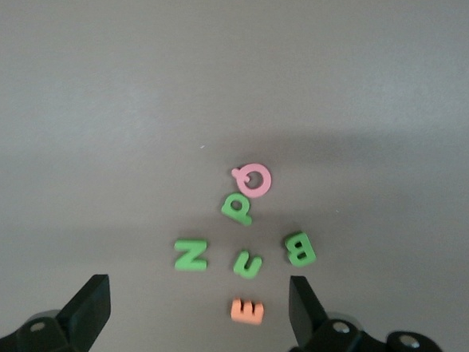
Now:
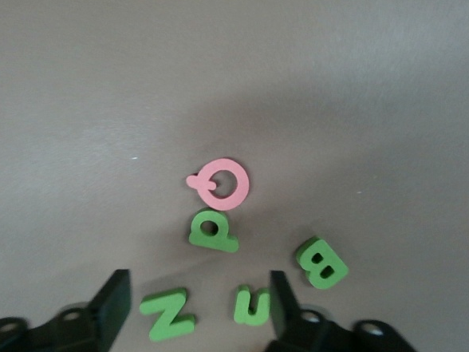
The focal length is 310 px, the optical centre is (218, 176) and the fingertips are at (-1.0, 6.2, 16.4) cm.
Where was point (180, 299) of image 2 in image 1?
[202, 247]
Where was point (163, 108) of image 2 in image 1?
[230, 121]
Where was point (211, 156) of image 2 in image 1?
[252, 160]
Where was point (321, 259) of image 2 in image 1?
[300, 246]
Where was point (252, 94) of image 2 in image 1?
[289, 129]
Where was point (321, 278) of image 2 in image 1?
[296, 258]
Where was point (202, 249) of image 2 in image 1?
[227, 218]
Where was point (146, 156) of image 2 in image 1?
[210, 147]
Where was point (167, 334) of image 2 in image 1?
[186, 267]
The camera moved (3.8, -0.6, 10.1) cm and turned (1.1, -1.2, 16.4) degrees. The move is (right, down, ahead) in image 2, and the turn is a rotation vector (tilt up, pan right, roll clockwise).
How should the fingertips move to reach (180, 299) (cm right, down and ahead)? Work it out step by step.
Same point in image 1: (202, 247)
Lens distortion: small
With the camera's turn undone = (202, 247) rotated by (-1.1, 1.2, -16.4) degrees = (230, 254)
Disparity in x = 230 - 180 = 50 px
Pixels from centre = 230 - 218 = 12 px
Depth = (focal length * move right - pixels from centre * move ahead) / disparity = (310 * 3.8 - 12 * 10.1) / 50 = (1178 - 121.2) / 50 = 1056.8 / 50 = 21.1 cm
Right of the camera = (x - centre x) * depth / focal length = (180 - 218) * 21.1 / 310 = -2.6 cm
Down from the camera = (y - centre y) * depth / focal length = (299 - 176) * 21.1 / 310 = 8.4 cm
Offset = (right, down, depth) - fingertips = (-2.6, 8.4, 21.1) - (-1.0, 6.2, 16.4) = (-1.6, 2.2, 4.7) cm
If I closed now, would that point be between the fingertips? no
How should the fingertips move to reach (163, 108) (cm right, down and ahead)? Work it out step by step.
Same point in image 1: (230, 121)
Lens distortion: small
With the camera's turn undone = (230, 121) rotated by (-1.1, 1.2, -16.4) degrees = (221, 125)
Disparity in x = 221 - 163 = 58 px
Pixels from centre = 221 - 218 = 3 px
Depth = (focal length * move right - pixels from centre * move ahead) / disparity = (310 * 3.8 - 3 * 10.1) / 58 = (1178 - 30.3) / 58 = 1147.7 / 58 = 19.8 cm
Right of the camera = (x - centre x) * depth / focal length = (163 - 218) * 19.8 / 310 = -3.5 cm
Down from the camera = (y - centre y) * depth / focal length = (108 - 176) * 19.8 / 310 = -4.3 cm
Offset = (right, down, depth) - fingertips = (-3.5, -4.3, 19.8) - (-1.0, 6.2, 16.4) = (-2.5, -10.5, 3.4) cm
If I closed now, would that point be between the fingertips? no
